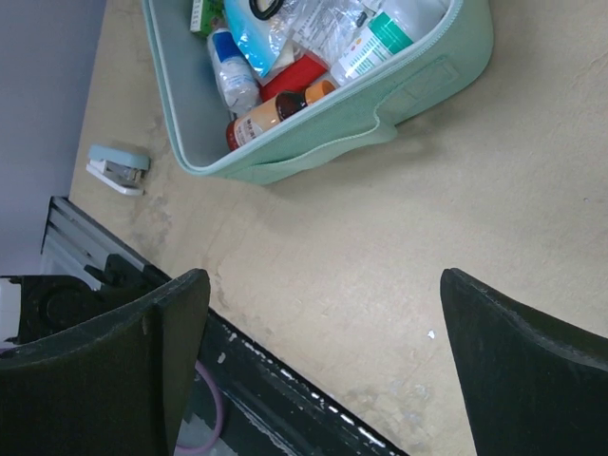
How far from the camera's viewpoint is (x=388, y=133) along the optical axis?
0.929 ft

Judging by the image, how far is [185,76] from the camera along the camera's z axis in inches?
15.16

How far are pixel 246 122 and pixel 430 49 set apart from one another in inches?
6.48

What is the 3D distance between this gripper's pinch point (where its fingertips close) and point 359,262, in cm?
19.8

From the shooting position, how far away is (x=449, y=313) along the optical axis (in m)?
0.138

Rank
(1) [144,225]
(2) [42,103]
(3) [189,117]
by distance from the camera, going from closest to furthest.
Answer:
1. (3) [189,117]
2. (1) [144,225]
3. (2) [42,103]

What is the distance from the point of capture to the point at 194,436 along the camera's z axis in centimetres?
45.7

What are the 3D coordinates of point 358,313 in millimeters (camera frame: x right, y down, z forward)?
(46, 72, 343)

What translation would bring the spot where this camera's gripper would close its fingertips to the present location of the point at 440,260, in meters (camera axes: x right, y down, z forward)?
(0.094, 0.007, 0.152)

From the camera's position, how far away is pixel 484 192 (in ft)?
0.928

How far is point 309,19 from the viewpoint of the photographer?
1.035 feet

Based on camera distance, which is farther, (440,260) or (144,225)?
(144,225)

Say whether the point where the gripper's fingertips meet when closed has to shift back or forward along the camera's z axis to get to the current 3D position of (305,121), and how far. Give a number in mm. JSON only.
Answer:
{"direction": "forward", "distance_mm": 120}

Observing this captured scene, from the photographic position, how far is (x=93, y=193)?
60.5 cm

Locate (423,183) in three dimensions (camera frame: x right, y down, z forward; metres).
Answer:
(0.091, -0.034, 0.310)

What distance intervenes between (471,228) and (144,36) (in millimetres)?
465

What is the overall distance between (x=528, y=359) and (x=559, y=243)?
0.684 ft

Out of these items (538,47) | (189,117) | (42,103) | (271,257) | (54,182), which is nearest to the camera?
(538,47)

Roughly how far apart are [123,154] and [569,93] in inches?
18.14

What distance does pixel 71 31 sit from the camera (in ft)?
1.972

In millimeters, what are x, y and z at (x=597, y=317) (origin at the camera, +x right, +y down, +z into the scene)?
(181, 55, 241)

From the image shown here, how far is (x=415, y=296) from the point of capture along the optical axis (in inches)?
12.29

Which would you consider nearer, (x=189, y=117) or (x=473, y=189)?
(x=473, y=189)

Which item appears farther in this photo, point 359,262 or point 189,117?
point 189,117

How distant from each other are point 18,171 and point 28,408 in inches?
26.82

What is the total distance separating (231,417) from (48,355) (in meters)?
0.391

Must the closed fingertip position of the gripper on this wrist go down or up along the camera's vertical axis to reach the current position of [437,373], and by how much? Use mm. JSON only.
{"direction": "down", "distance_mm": 92}
